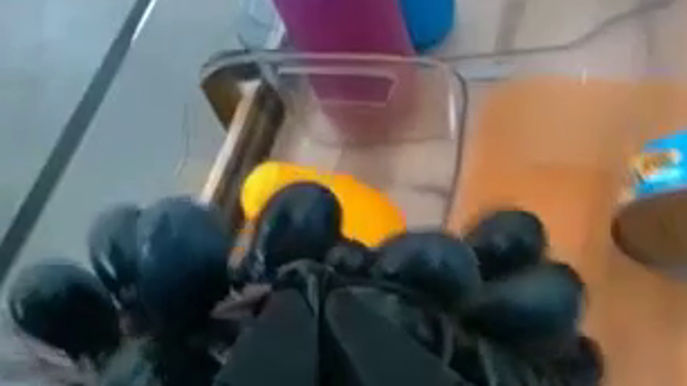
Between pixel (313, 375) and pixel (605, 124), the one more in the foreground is pixel (313, 375).
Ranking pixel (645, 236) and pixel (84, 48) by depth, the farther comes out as pixel (84, 48).
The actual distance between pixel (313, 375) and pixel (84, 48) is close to 228.2 cm.
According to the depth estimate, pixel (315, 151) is 51.8 cm from the camera.
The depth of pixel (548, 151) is 46.2 cm.
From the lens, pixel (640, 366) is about 38.3 cm away.
